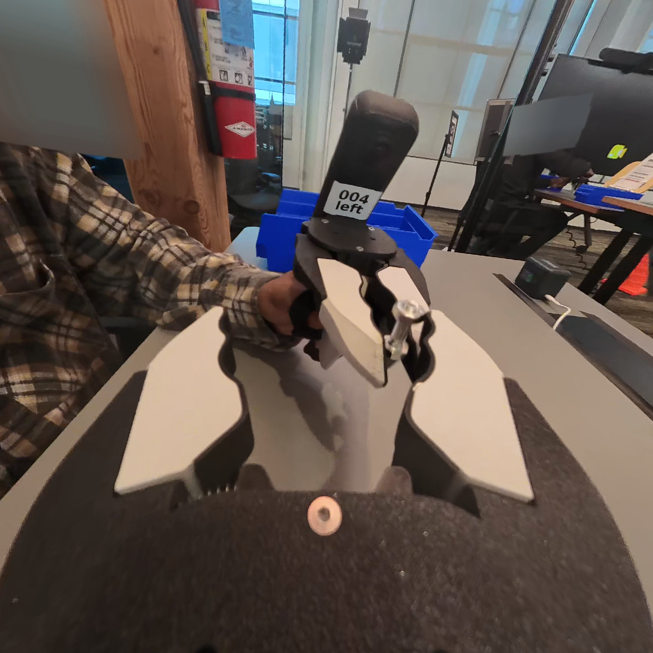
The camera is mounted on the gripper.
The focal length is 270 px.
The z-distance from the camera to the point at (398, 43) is 3.771 m.
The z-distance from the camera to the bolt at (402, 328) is 0.133 m.
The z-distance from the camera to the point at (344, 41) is 2.571 m.
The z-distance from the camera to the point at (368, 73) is 3.944 m.
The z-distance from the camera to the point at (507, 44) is 3.759 m.
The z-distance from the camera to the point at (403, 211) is 0.610 m.
